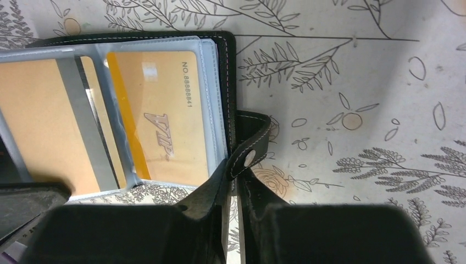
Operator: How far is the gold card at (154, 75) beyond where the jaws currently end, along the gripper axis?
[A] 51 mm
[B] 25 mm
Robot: [B]
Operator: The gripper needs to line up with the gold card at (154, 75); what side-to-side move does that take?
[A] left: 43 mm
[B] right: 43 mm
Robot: [A]
